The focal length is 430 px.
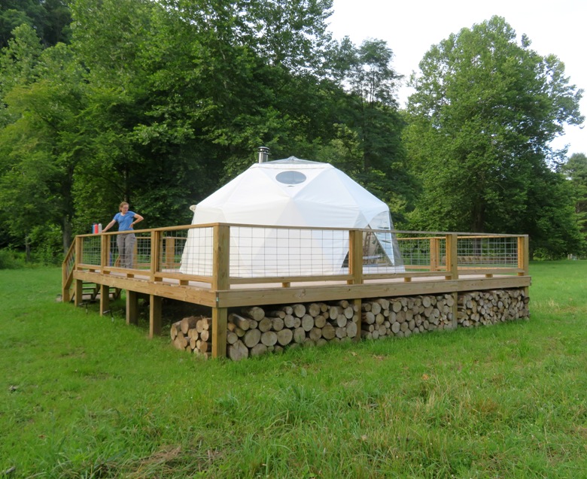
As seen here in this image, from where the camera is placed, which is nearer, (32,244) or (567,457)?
(567,457)

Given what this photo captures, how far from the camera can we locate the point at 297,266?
7.13 m

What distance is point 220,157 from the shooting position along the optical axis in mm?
17609

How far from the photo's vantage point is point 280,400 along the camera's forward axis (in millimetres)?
3361

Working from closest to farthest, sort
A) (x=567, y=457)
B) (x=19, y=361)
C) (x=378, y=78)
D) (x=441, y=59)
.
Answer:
(x=567, y=457) → (x=19, y=361) → (x=378, y=78) → (x=441, y=59)

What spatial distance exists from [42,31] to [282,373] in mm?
36472

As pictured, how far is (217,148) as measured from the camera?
17328 millimetres

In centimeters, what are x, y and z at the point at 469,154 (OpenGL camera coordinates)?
(992, 480, -2412)

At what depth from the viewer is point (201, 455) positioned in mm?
2623

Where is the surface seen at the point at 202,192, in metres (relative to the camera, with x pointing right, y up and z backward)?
(-3.64, 1.91, -17.17)

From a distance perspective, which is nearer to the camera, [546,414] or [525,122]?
[546,414]

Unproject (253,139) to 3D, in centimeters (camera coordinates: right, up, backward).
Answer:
(-138, 349, -1490)

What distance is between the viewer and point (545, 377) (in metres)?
4.17

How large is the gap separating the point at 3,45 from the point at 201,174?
23.5 metres

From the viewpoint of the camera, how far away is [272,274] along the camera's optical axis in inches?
278

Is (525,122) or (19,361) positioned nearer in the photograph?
(19,361)

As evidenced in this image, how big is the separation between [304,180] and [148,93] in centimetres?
1165

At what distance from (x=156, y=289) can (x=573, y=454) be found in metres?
5.15

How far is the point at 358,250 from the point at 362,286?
0.51 meters

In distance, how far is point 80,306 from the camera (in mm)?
9305

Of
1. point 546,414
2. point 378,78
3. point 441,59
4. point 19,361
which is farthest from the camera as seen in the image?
point 441,59

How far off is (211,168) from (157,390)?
575 inches

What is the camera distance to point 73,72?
18781 millimetres
